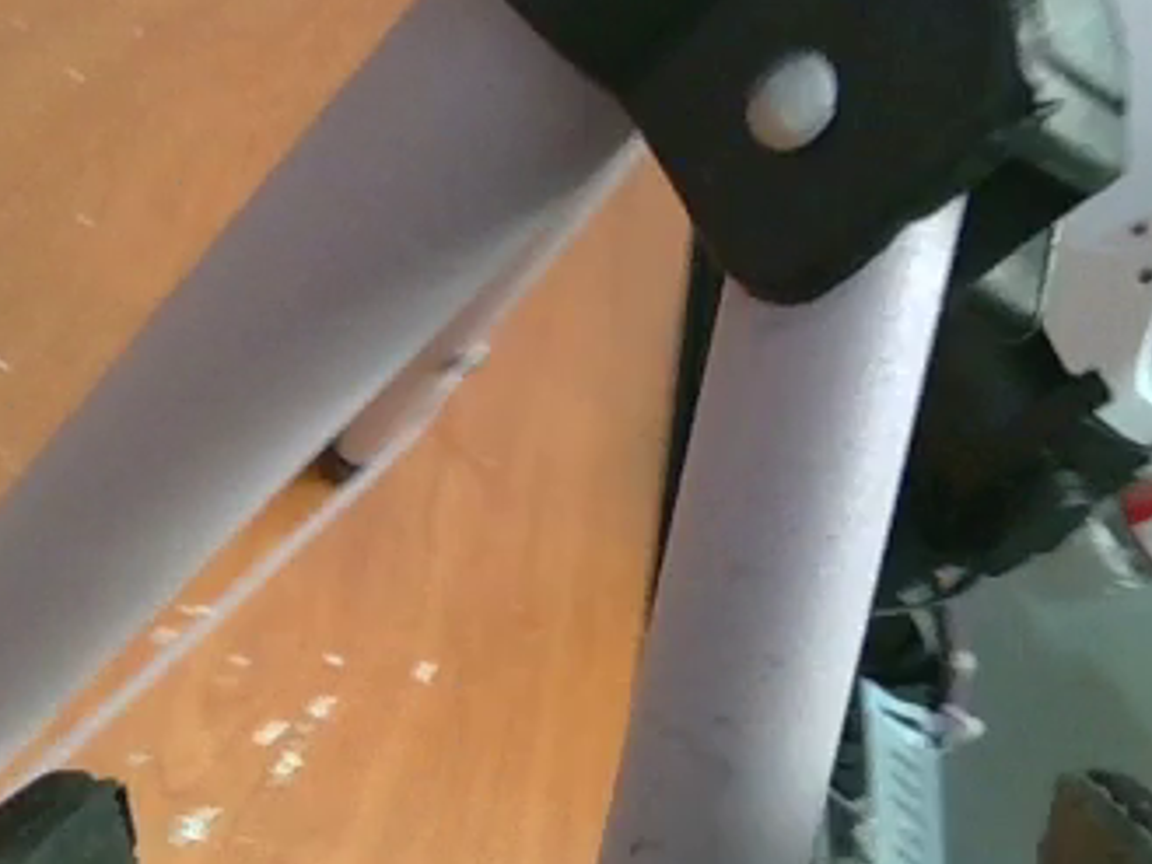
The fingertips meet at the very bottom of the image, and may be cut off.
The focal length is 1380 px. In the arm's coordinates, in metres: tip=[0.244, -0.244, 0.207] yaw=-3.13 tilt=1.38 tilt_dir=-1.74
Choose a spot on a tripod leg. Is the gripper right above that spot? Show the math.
Tripod leg: at (810, 386)
Spot straight below the gripper: (582, 858)
Offset right in the image ≈ -0.012 m (measured parallel to the ground, though from here the point appears right of the landing spot)
Offset up in the image ≈ 0.011 m
Image right, in the arm's axes = (cos(yaw), sin(yaw)) = (cos(-3.13), sin(-3.13)) = (-1.000, -0.012)
Image up, in the arm's axes = (-sin(yaw), cos(yaw)) = (0.012, -1.000)
Move = offset right * image right + offset up * image up = -0.012 * (-1.000, -0.012) + 0.011 * (0.012, -1.000) = (0.012, -0.011) m
Goal = tip + move = (0.244, -0.244) + (0.012, -0.011) = (0.256, -0.255) m
Length of the move = sqrt(0.012^2 + (-0.011)^2) = 0.016 m
Lined up (within 0.02 m)? 0.016 < 0.02, so yes
